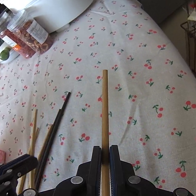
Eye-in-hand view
Q: I need the depth offset of pixel <51, 81> relative to pixel <61, 191>, please.
A: around 23.7 centimeters
Q: I need the depth offset of pixel <14, 144> relative to pixel <81, 110>, please.
A: around 3.9 centimeters
Q: I need the depth offset of pixel <46, 29> relative to pixel <152, 150>, please.
A: around 18.9 centimeters
Q: What is the direct line distance between pixel <14, 144> and pixel <157, 119>?
A: around 27.9 centimeters
Q: How far is pixel <157, 119> from me, looking through this camera?
A: around 17.6 centimeters
